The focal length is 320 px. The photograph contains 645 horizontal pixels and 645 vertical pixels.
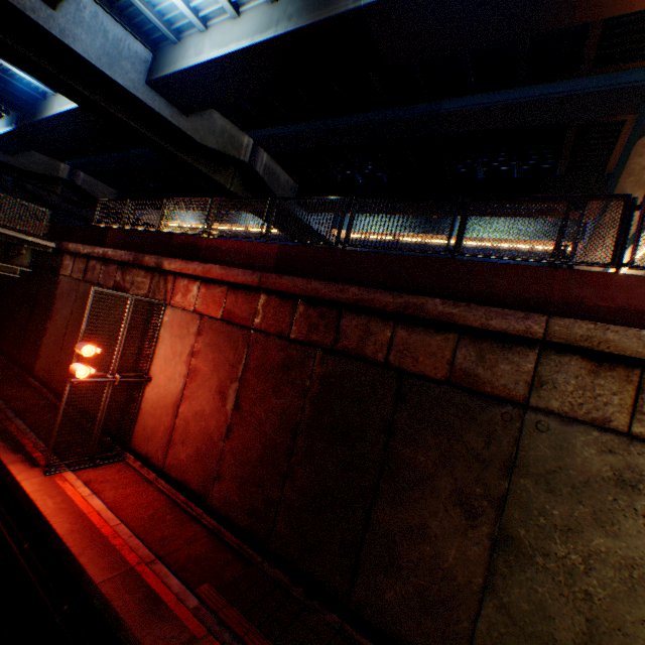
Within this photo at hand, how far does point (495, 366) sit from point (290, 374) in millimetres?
4218

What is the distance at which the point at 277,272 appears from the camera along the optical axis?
8.34 metres

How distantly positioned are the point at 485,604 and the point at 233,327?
7.45 m

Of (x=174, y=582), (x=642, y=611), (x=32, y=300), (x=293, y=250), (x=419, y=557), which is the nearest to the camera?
(x=642, y=611)

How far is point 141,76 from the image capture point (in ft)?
45.5

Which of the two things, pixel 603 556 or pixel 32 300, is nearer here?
pixel 603 556

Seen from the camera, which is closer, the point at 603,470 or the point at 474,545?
the point at 603,470

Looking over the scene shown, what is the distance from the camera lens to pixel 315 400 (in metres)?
7.04

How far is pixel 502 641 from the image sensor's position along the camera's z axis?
485 centimetres

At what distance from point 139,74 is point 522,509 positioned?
63.9 ft

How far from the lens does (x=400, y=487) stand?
593 cm

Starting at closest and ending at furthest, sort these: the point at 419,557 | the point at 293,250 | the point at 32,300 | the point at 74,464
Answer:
1. the point at 419,557
2. the point at 293,250
3. the point at 74,464
4. the point at 32,300

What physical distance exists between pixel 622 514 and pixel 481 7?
10981 millimetres

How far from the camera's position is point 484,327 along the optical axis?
5402 millimetres

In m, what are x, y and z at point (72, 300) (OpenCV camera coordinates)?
(-10.60, -0.92, 13.65)

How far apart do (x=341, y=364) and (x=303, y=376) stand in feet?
3.26

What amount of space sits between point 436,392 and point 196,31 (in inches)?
629

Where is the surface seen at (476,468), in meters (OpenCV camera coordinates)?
(2.55, 2.41, 5.34)

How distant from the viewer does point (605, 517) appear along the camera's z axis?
449 centimetres

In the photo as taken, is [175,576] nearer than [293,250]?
Yes

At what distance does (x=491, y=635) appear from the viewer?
4930 mm

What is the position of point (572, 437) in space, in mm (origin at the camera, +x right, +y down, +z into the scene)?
(3704, 1707, 4770)

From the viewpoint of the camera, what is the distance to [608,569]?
439 cm
